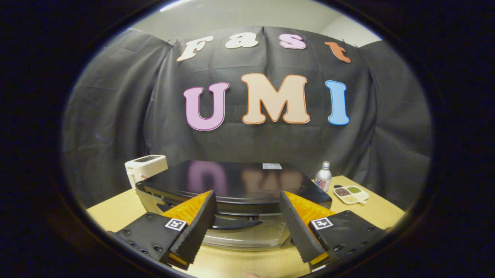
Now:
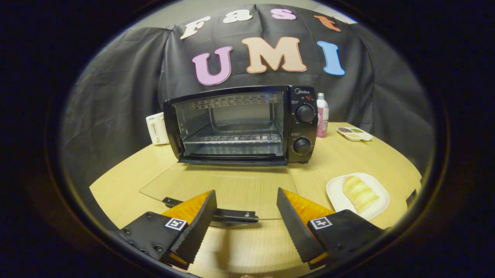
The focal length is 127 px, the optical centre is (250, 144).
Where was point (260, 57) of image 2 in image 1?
[260, 103]
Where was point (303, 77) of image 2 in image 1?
[305, 129]
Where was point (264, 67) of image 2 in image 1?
[263, 117]
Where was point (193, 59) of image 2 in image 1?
[185, 93]
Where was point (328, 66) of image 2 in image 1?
[333, 115]
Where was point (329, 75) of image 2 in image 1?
[332, 126]
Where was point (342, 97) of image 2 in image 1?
[342, 151]
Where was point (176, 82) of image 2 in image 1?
[164, 118]
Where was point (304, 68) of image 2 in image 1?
[307, 118]
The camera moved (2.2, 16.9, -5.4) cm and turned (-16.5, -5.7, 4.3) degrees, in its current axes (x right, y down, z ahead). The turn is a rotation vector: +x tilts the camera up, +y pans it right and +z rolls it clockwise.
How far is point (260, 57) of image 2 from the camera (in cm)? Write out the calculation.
Same point in image 1: (260, 103)
Lens distortion: too large to triangulate
Estimated depth ≈ 54.9 cm
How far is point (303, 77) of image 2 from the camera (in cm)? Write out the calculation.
Same point in image 1: (305, 129)
Lens distortion: too large to triangulate
Estimated depth ≈ 57.0 cm
